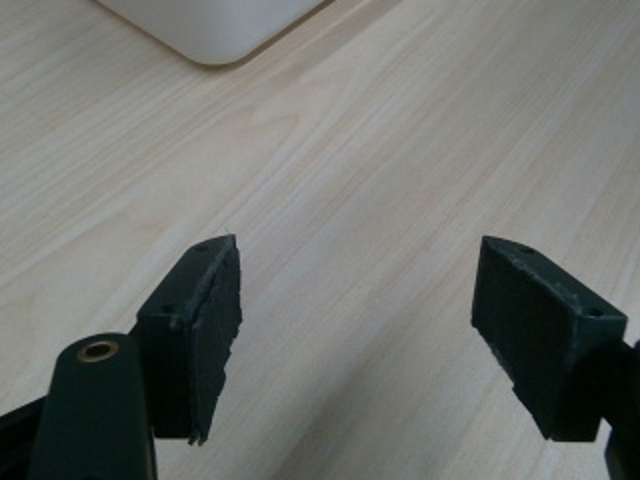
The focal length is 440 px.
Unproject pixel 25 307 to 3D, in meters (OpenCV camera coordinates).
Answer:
(-0.109, 0.025, 0.159)

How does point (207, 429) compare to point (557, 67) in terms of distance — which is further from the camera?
point (557, 67)

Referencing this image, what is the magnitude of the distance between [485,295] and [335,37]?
185mm

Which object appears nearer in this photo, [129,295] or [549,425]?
[549,425]

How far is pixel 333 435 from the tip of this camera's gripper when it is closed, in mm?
60

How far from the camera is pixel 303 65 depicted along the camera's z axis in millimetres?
223

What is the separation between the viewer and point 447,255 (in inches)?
6.70

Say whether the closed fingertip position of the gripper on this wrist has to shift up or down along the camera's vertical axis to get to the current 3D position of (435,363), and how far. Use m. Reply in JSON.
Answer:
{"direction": "down", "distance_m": 0.035}

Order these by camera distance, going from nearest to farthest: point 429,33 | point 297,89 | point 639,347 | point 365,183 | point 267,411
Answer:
1. point 639,347
2. point 267,411
3. point 365,183
4. point 297,89
5. point 429,33

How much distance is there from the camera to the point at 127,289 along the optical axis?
6.40 inches

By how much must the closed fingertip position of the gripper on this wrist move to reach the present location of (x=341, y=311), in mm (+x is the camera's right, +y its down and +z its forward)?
(-2, 18, 45)

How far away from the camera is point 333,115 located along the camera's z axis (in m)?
0.206

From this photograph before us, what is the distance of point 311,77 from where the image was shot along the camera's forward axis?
21.9 centimetres

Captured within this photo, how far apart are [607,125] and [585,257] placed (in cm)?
7.7

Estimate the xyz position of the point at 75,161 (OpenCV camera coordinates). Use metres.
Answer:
(-0.109, -0.035, 0.192)

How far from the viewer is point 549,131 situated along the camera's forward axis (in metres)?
0.202

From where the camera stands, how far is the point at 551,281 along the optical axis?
0.079 m

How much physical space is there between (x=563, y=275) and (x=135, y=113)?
0.641 ft

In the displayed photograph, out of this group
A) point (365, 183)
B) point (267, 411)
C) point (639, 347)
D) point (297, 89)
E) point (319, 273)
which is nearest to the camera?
point (639, 347)

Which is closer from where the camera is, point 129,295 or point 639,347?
point 639,347

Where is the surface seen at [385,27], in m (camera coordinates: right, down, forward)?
(0.036, -0.118, 0.239)

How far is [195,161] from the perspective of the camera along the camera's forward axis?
19.3cm

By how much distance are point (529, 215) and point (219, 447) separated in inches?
5.78

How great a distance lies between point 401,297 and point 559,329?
0.292ft

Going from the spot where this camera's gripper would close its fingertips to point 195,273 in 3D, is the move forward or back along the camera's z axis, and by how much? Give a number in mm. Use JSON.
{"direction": "back", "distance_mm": 30}

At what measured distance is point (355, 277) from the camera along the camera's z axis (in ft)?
0.543

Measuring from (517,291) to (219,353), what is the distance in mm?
60
